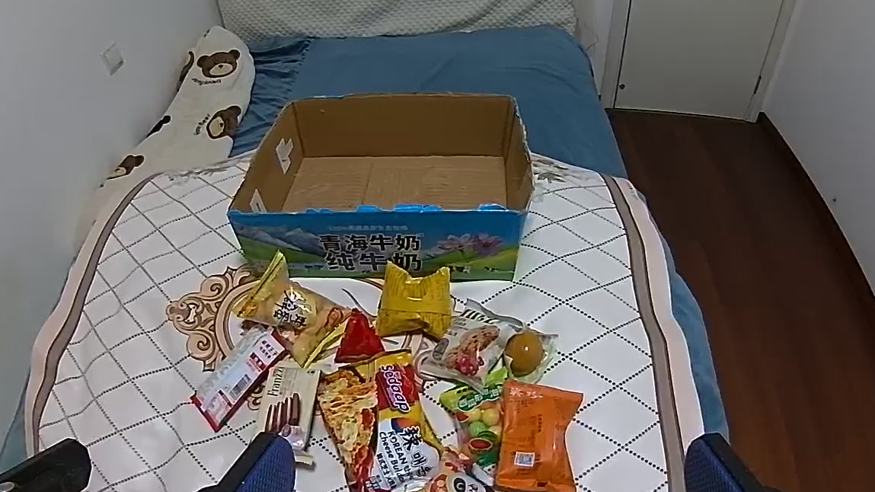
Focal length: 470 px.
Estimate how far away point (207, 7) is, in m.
1.231
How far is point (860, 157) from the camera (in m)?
1.347
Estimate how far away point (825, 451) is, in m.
1.115
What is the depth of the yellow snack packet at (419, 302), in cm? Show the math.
Real size ≈ 7.7 cm
Edges: (380, 299), (451, 305)
Apparent size = √((451 - 380)² + (305 - 299)²) = 71 px
Distance from the camera = focal length × real size / apparent size = 470 × 7.7 / 71 = 51.0 cm
